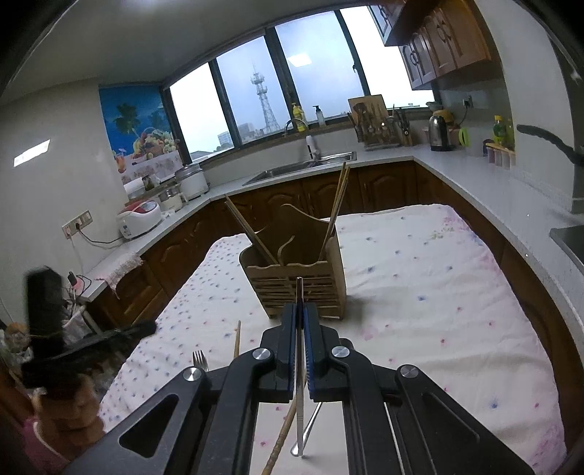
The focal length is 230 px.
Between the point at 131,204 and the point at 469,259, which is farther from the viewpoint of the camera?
the point at 131,204

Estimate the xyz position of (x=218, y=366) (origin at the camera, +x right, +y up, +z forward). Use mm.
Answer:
(-133, -197, 331)

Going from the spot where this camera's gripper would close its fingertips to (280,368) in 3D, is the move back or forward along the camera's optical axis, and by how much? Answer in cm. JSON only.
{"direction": "back", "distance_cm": 5.7}

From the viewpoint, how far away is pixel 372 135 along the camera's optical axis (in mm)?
1425

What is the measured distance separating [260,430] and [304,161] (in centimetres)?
183.7

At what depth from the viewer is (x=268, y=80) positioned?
163.0 centimetres

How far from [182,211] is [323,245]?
1.472 meters

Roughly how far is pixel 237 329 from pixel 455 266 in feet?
1.448

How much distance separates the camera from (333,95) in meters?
1.604

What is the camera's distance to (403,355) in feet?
0.857

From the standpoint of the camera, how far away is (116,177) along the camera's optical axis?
1260 millimetres

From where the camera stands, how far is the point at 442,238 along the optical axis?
1.469 feet

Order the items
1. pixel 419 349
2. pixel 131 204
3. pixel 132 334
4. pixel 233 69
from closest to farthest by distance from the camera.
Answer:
pixel 132 334 → pixel 419 349 → pixel 131 204 → pixel 233 69

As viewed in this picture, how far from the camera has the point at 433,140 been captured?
3.504 feet

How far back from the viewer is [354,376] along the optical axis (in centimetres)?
6.2

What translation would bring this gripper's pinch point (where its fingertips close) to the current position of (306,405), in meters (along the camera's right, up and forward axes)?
(0.012, -0.164, 0.112)

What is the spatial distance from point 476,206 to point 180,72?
274.4 cm

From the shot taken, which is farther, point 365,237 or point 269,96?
point 269,96

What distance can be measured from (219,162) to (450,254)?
2112mm

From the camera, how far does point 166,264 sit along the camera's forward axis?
115.1 centimetres

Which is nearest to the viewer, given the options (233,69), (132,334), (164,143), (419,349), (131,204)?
(132,334)

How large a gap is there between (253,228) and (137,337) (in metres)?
1.451

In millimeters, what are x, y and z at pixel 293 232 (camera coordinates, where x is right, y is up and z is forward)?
(-5, 30, 369)

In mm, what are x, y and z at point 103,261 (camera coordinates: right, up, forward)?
(-1267, -72, 1078)

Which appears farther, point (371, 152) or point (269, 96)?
point (269, 96)

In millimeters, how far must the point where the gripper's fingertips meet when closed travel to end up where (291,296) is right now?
237

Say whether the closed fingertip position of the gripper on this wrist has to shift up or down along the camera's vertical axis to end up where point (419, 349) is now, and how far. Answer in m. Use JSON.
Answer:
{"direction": "down", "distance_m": 0.101}
